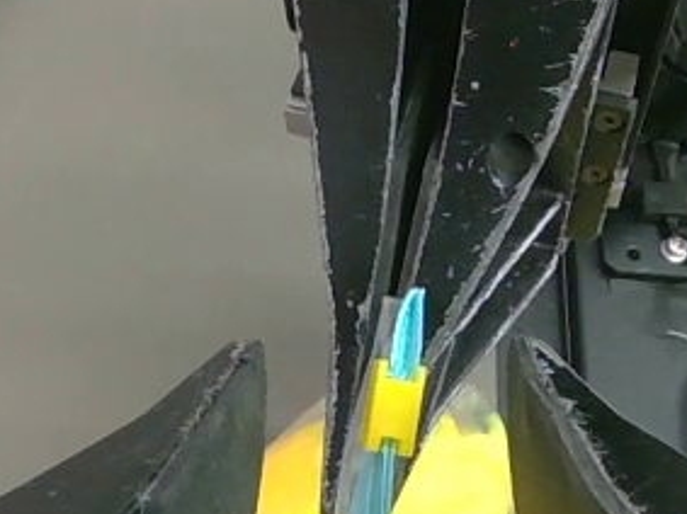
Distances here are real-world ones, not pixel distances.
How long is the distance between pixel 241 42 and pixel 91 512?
1.409ft

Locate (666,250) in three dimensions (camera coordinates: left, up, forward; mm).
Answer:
(-154, 3, 448)

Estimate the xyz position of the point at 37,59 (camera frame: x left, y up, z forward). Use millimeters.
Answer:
(152, 99, 475)

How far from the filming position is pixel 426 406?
0.19 meters

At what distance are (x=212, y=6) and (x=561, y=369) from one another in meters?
0.41

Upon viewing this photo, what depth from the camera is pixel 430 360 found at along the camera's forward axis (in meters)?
0.17

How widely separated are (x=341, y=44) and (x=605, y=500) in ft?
0.30

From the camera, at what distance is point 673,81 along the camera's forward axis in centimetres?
41.3

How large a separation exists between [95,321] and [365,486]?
0.916 ft

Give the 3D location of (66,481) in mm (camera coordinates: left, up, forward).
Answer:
(27, -22, 92)

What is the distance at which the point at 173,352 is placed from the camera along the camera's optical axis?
16.45 inches

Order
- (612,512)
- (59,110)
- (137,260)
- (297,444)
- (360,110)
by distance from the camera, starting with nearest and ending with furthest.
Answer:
1. (612,512)
2. (360,110)
3. (297,444)
4. (137,260)
5. (59,110)

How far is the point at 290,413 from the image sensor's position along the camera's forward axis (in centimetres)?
41.2

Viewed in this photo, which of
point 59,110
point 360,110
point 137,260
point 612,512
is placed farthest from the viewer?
point 59,110

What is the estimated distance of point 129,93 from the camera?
1.548 ft

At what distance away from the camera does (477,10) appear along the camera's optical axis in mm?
142

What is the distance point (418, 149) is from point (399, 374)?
0.04 m

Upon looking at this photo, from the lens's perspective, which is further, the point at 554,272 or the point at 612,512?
the point at 554,272

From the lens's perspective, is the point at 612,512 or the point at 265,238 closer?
the point at 612,512

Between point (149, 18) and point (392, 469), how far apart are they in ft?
1.24

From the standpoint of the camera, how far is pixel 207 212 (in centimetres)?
44.8

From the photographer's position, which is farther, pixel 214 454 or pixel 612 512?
pixel 214 454

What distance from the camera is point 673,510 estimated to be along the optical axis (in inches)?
3.21
